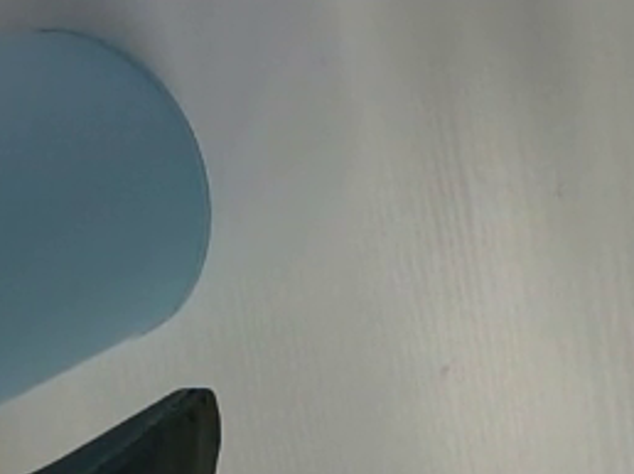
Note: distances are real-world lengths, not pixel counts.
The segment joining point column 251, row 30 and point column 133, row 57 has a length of 4.3 cm.
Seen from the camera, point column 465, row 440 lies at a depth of 29.1 cm.
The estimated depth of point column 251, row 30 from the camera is 29.2 cm.
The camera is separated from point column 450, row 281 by 28.1 cm.
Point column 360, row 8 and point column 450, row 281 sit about 8.2 cm from each other.
